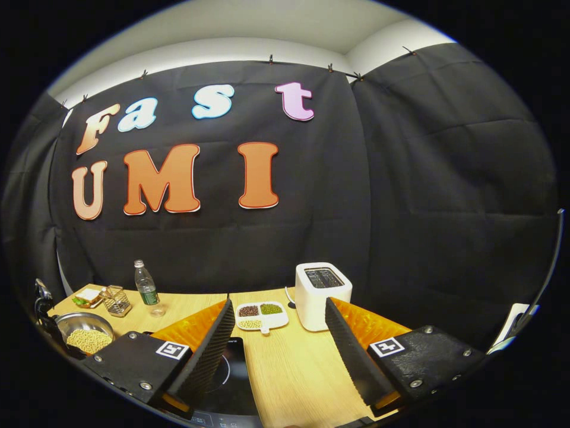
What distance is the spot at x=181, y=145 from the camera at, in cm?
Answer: 69.0 centimetres.
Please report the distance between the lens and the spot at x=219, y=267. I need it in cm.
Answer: 75.9 centimetres.
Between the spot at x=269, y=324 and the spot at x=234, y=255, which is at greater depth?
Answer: The spot at x=234, y=255.
